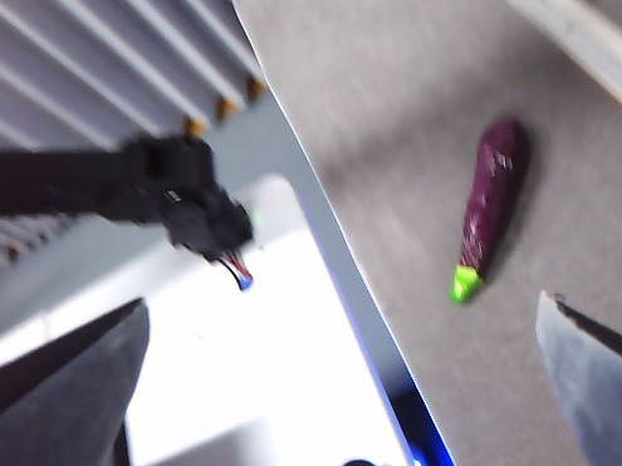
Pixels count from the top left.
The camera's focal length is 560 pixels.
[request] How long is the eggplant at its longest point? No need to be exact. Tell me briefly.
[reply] It measures roughly 16 centimetres.
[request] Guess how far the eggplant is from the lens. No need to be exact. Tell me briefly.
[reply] Close to 47 centimetres.
